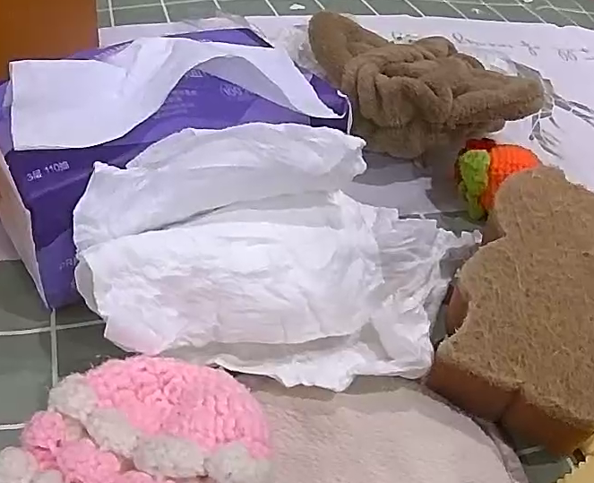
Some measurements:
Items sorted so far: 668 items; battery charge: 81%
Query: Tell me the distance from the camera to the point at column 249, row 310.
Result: 23.3 centimeters.
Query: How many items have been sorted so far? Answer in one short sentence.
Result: So far, 668 items have been sorted.
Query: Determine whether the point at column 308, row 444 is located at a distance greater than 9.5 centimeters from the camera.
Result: Yes.
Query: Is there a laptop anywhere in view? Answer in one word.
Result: No
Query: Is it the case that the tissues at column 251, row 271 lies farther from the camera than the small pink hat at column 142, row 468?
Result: Yes.
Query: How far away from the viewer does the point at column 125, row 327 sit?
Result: 21.3 centimeters.
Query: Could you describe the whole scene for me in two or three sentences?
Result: A cluttered green surface with pale grid lines holds a purple tissue pack and some crumpled white tissue. Around them are a pink and white crocheted item, a brown bread-shaped object, a twisted fuzzy brown cloth and a small orange and green knitted piece. Paper with handwriting and drawn lines lies towards the back.
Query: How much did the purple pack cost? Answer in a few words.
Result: Can't tell from the photo.
